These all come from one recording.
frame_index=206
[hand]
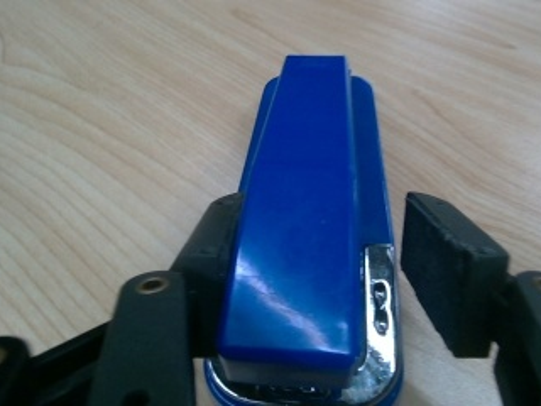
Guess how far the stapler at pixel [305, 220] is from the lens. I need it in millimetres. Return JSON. {"value_mm": 76}
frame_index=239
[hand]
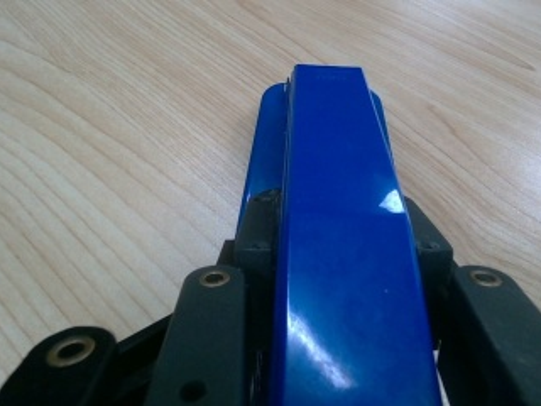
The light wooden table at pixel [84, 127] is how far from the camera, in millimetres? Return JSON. {"value_mm": 154}
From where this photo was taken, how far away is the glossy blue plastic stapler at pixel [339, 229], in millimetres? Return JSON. {"value_mm": 74}
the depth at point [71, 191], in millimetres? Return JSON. {"value_mm": 138}
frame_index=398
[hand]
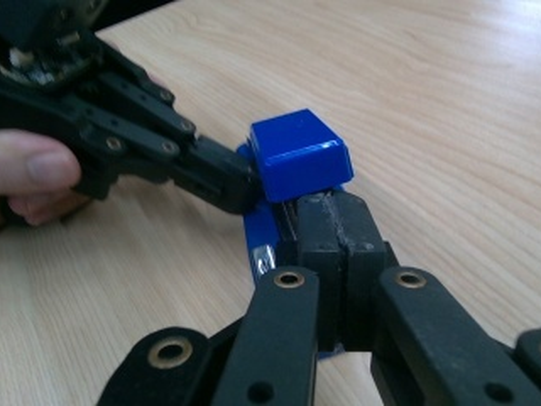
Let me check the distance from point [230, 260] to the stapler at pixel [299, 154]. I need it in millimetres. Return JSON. {"value_mm": 77}
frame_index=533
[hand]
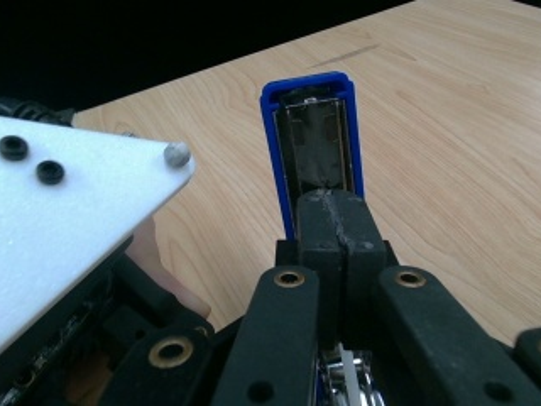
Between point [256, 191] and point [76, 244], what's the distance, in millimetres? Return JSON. {"value_mm": 195}
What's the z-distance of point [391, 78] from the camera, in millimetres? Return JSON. {"value_mm": 335}
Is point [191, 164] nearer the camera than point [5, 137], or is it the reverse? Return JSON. {"value": "point [5, 137]"}
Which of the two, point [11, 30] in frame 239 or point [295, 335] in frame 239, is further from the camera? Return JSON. {"value": "point [11, 30] in frame 239"}
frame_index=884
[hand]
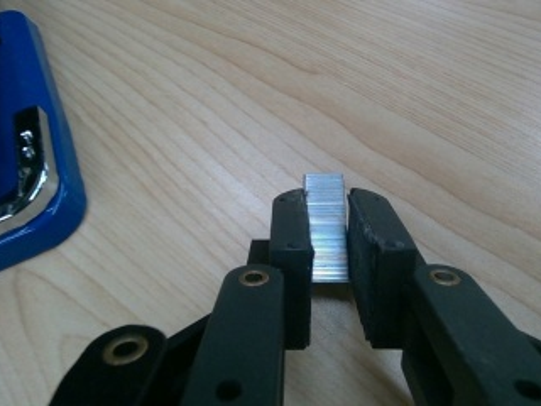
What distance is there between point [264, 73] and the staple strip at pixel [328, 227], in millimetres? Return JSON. {"value_mm": 89}
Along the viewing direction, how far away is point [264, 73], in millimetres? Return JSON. {"value_mm": 156}
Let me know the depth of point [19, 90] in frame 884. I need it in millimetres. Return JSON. {"value_mm": 151}
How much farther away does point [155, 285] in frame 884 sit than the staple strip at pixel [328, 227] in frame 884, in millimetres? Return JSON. {"value_mm": 21}
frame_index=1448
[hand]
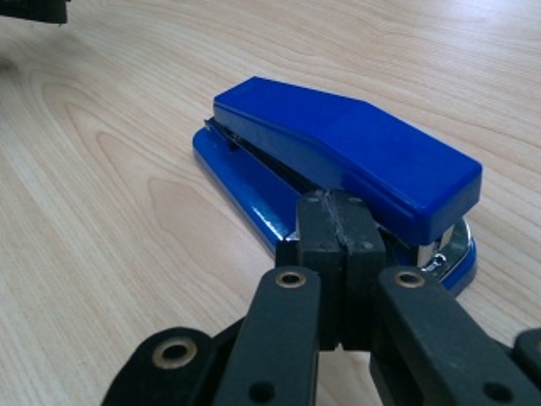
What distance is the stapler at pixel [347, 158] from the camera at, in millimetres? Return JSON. {"value_mm": 97}
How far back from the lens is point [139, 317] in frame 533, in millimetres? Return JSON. {"value_mm": 116}
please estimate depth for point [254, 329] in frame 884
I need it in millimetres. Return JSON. {"value_mm": 58}
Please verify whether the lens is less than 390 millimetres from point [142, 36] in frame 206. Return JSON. {"value": true}
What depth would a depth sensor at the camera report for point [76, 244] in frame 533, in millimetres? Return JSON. {"value_mm": 63}
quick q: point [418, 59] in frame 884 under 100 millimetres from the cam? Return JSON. {"value": false}
